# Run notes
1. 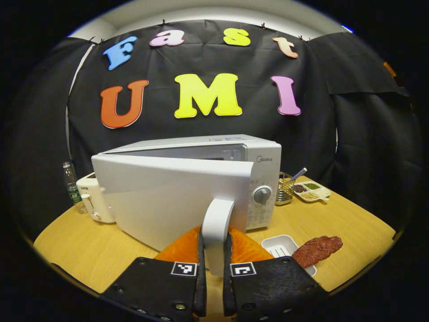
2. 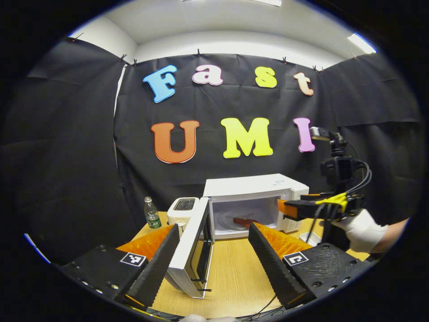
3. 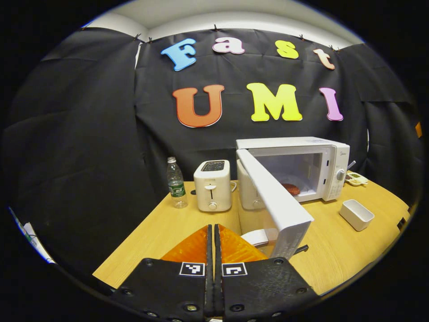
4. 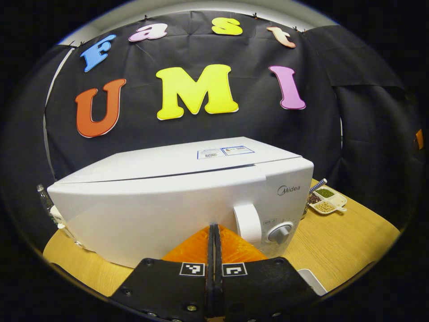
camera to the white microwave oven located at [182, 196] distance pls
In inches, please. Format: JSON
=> {"answer_in": 4.6}
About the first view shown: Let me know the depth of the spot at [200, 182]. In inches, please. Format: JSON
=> {"answer_in": 5.5}
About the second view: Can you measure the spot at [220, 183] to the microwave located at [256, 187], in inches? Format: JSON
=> {"answer_in": 6.1}
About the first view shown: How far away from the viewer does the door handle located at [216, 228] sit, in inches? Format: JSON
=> {"answer_in": 4.5}
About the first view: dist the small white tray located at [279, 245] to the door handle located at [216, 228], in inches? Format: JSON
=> {"answer_in": 8.6}
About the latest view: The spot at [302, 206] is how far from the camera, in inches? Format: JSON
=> {"answer_in": 5.7}
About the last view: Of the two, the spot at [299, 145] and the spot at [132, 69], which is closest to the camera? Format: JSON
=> {"answer": "spot at [132, 69]"}
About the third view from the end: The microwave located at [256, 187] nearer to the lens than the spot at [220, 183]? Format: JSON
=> {"answer": true}
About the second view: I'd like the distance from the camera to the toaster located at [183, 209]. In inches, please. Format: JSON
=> {"answer_in": 19.8}
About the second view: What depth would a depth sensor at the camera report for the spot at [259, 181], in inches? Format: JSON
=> {"answer_in": 21.9}
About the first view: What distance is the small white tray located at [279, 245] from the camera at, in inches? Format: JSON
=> {"answer_in": 8.9}
